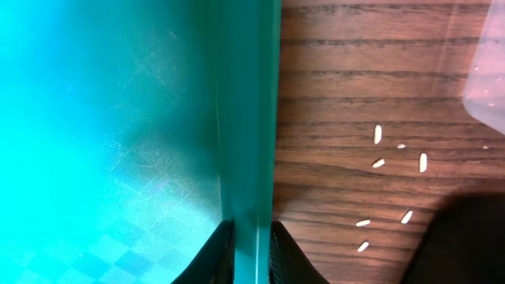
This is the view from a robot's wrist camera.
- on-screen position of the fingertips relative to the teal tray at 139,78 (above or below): below
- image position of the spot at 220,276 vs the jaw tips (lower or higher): lower
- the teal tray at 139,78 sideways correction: left 3.3 centimetres
